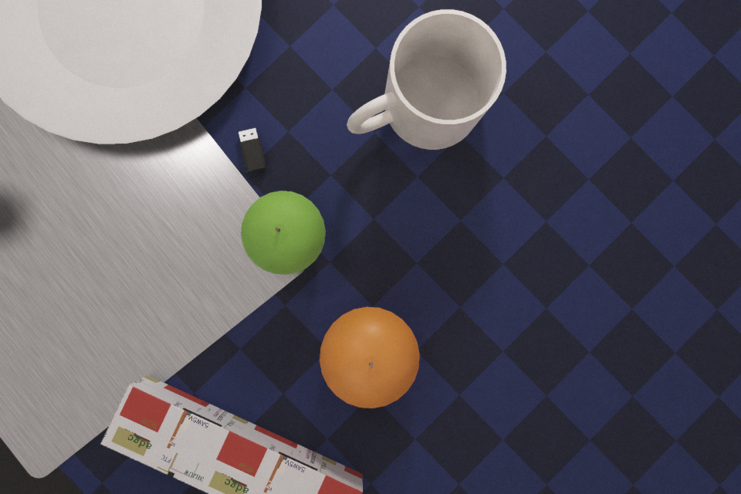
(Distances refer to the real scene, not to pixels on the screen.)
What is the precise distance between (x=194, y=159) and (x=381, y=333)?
21.0 centimetres

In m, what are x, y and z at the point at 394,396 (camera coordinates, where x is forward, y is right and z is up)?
(0.422, 0.017, -0.106)

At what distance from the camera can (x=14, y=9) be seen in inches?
18.57

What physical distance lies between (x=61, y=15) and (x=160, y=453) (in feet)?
1.16

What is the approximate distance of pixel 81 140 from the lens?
17.94 inches

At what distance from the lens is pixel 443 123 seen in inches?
15.89

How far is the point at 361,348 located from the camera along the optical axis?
41.1cm

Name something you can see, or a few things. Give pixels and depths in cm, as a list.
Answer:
- box (217, 447): 43.0 cm
- plug (252, 150): 47.3 cm

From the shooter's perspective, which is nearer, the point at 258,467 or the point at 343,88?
the point at 258,467

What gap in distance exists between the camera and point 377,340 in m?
0.41

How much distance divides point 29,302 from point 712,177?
1.845 ft

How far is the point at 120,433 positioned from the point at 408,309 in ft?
0.77

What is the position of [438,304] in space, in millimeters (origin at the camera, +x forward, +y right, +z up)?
(481, 55, -47)

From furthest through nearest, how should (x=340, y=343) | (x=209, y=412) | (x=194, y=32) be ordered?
(x=194, y=32) → (x=209, y=412) → (x=340, y=343)

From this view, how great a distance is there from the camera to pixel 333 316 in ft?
1.57

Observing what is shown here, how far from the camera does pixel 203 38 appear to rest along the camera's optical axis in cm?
47.8

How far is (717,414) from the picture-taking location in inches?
19.01

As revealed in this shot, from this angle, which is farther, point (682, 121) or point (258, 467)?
point (682, 121)
